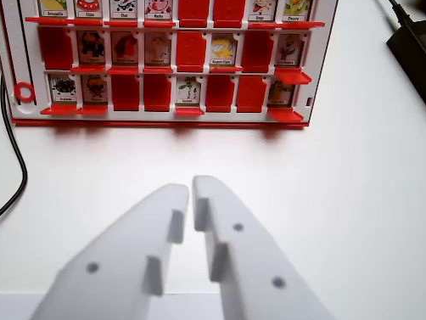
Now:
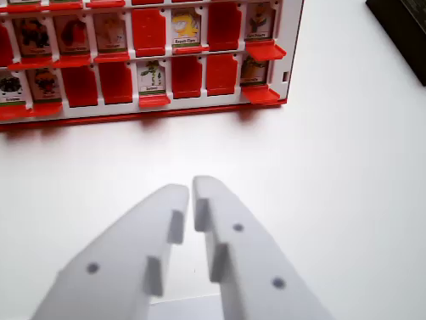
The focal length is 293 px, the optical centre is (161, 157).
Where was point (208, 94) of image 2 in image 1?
[237, 111]
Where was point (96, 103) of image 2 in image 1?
[137, 109]
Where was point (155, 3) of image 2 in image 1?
[199, 27]
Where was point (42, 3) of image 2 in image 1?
[103, 19]
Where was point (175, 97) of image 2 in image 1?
[207, 110]
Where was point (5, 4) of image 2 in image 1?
[72, 17]
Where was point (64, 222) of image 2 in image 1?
[99, 210]
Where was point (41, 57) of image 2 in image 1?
[95, 65]
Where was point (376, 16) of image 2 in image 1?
[395, 56]
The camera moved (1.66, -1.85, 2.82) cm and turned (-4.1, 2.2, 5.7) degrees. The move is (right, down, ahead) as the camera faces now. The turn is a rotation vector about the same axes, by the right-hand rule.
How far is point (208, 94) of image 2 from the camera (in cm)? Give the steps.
Same point in image 1: (237, 111)
Lens distortion: small
Without the rotation = (237, 111) rotated by (4.1, -2.2, -5.7) degrees = (220, 83)
Disparity in x = 220 - 208 = 12 px
Pixels from centre = 220 - 161 = 59 px
Depth = (focal length * move right - pixels from centre * move ahead) / disparity = (293 * 1.66 - 59 * 2.82) / 12 = (486.38 - 166.38) / 12 = 320 / 12 = 26.7 cm
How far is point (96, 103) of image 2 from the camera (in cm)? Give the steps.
Same point in image 1: (137, 109)
Lens distortion: small
Without the rotation = (137, 109) rotated by (4.1, -2.2, -5.7) degrees = (119, 90)
Disparity in x = 119 - 96 = 23 px
Pixels from centre = 119 - 161 = -42 px
Depth = (focal length * move right - pixels from centre * move ahead) / disparity = (293 * 1.66 - (-42) * 2.82) / 23 = (486.38 - (-118.44)) / 23 = 604.82 / 23 = 26.3 cm
